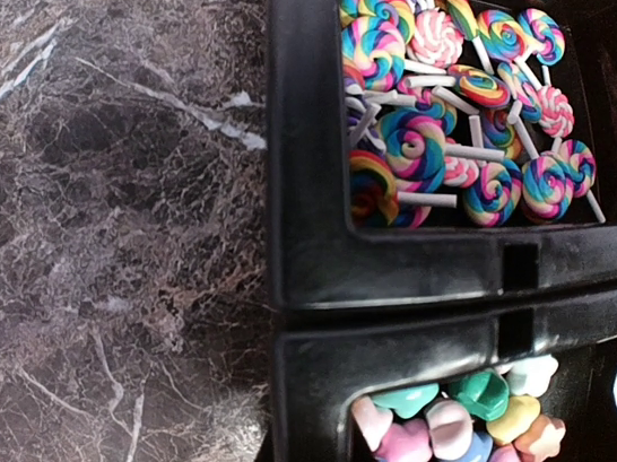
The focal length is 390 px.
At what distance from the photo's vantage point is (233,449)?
15.3 centimetres

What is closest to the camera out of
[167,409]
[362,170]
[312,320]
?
[312,320]

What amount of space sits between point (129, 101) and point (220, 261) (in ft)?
0.255

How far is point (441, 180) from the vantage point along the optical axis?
114 millimetres

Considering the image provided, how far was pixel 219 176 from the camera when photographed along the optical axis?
0.503 ft

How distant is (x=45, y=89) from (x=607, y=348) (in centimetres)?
28.0

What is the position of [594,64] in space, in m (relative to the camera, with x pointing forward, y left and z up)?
(0.140, -0.139, 0.079)

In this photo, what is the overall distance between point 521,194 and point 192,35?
150 mm

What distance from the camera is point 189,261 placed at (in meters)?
0.150

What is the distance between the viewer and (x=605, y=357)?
5.45 inches

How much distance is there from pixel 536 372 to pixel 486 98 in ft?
0.337

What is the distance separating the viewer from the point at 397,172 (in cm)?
11.2

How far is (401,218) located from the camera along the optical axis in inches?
4.48

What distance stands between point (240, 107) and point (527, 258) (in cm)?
13.3

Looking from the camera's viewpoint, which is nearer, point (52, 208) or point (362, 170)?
point (362, 170)

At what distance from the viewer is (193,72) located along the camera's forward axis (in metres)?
0.150

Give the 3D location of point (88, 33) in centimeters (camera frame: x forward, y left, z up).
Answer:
(13.9, 9.9, 8.8)

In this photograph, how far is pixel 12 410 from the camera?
129 mm

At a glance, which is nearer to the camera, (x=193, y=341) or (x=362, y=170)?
(x=362, y=170)

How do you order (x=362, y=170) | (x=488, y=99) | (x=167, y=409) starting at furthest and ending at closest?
(x=167, y=409), (x=488, y=99), (x=362, y=170)

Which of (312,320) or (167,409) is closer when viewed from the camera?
(312,320)

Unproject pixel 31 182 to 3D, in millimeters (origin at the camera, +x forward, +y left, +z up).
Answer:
(134, 117, 19)

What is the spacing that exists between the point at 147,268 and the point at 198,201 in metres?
0.034
